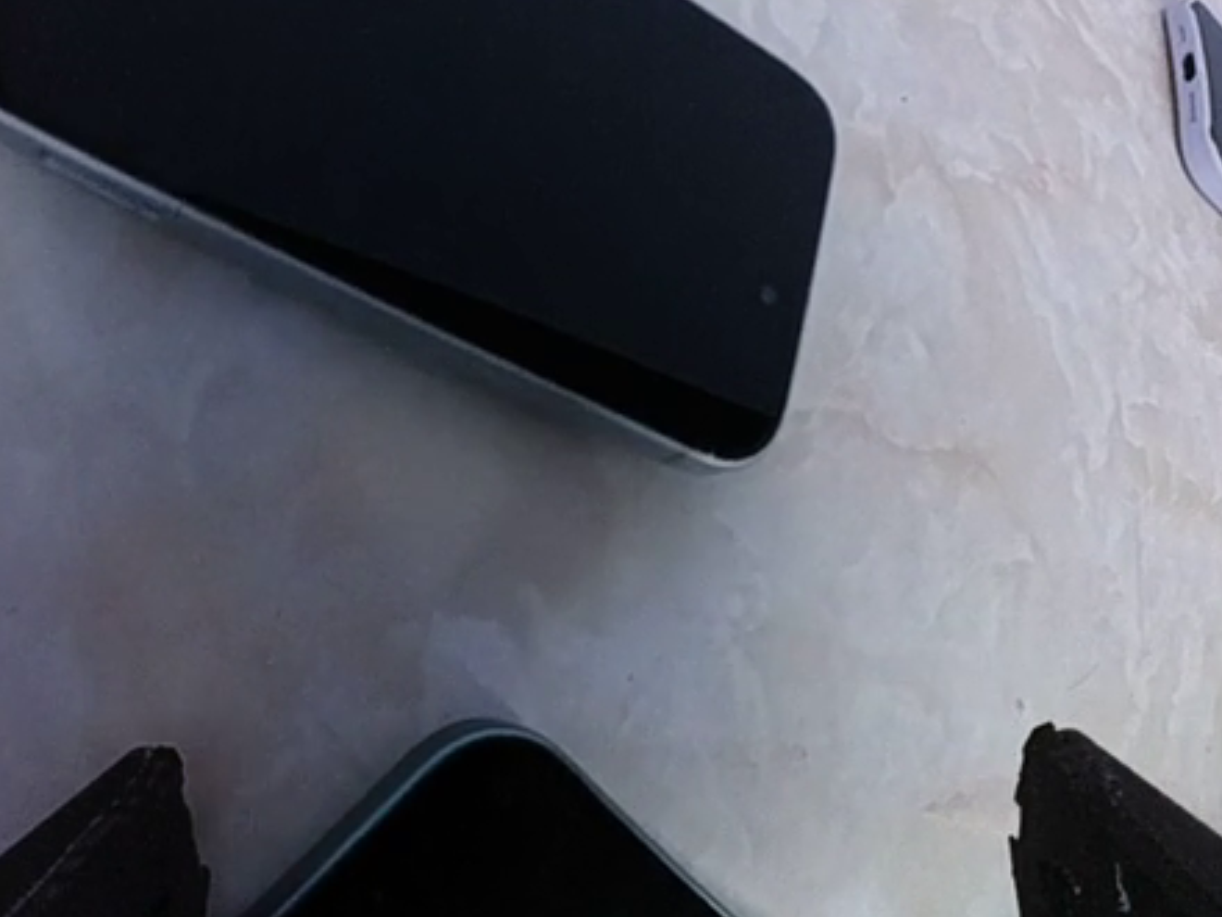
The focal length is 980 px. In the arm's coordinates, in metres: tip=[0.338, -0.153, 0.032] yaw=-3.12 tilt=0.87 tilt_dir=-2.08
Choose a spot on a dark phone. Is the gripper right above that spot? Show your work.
Dark phone: pixel (487, 868)
Spot straight below the gripper: (510, 772)
Error right in the image ≈ -0.003 m
Error up in the image ≈ -0.012 m
Image right, in the arm's axes = (cos(yaw), sin(yaw)) = (cos(-3.12), sin(-3.12)) = (-1.000, -0.022)
Image up, in the arm's axes = (-sin(yaw), cos(yaw)) = (0.022, -1.000)
Move = error right * image right + error up * image up = -0.003 * (-1.000, -0.022) + (-0.012) * (0.022, -1.000) = (0.003, 0.012) m
Target = tip + move = (0.338, -0.153) + (0.003, 0.012) = (0.341, -0.141) m
Distance to move = sqrt(0.003^2 + 0.012^2) = 0.012 m
Lined up (within 0.02 m)? 0.012 < 0.02, so yes
